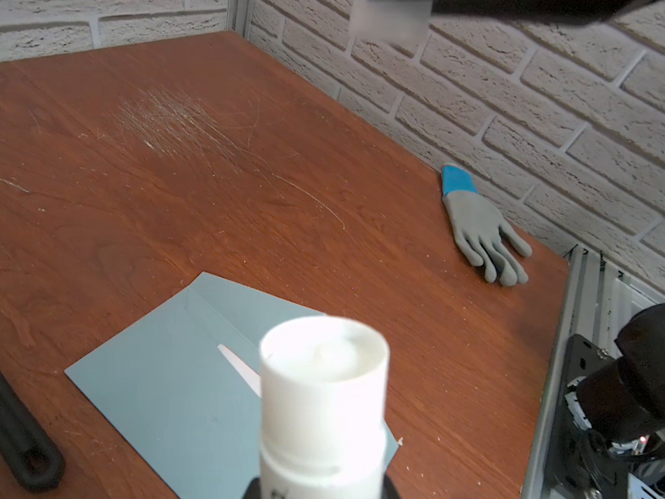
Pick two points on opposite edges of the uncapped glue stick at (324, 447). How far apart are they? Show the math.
Actual span ≈ 2.3 cm
Edges: (259, 447), (385, 447)
Span in pixels = 385 - 259 = 126 px
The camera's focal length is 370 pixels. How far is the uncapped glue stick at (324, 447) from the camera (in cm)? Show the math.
Depth = focal length · actual span / span in pixels = 370 · 2.3 / 126 = 6.8 cm
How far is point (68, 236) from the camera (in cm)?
33.4
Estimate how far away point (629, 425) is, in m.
0.341
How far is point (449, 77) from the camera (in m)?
0.591
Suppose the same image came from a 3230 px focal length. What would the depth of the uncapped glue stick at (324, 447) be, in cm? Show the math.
Depth = focal length · actual span / span in pixels = 3230 · 2.3 / 126 = 59.0 cm
